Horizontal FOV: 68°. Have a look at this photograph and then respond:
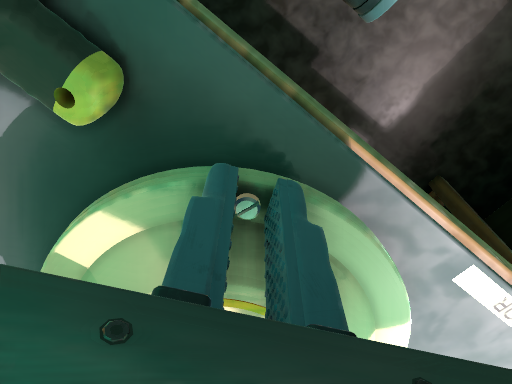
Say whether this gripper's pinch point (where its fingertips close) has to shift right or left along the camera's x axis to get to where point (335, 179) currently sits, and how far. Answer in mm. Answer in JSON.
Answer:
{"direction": "right", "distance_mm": 45}

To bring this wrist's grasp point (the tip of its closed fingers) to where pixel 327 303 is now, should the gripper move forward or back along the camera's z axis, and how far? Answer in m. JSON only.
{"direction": "back", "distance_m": 0.060}

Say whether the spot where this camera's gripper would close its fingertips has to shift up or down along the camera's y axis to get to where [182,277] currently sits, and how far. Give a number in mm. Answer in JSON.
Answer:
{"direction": "down", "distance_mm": 19}

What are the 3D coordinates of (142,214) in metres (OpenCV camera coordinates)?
(-0.048, 0.010, 0.161)

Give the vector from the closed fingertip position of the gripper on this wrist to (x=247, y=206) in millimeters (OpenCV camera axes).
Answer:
(-2, 5, -1)

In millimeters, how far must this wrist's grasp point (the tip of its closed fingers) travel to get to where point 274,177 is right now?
16

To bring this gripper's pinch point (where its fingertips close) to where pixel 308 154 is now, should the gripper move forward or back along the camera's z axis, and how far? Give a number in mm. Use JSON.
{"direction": "forward", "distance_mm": 46}

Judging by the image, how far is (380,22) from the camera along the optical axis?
878 mm

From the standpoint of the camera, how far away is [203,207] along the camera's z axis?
0.11m

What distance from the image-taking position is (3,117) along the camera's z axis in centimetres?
19.2

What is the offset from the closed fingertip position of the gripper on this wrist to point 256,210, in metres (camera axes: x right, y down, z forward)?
(0.002, 0.007, 0.000)

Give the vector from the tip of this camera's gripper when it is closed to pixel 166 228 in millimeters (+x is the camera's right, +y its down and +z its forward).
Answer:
(-37, 15, 10)

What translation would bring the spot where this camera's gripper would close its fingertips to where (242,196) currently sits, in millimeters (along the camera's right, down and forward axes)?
(-4, 1, -1)

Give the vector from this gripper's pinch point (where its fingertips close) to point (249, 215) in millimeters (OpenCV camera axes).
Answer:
(-1, 9, 1)

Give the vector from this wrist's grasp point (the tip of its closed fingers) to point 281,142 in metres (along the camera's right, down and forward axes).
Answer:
(0.015, -0.026, 0.043)

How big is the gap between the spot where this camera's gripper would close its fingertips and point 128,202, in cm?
5.2

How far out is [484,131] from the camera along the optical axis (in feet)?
3.27
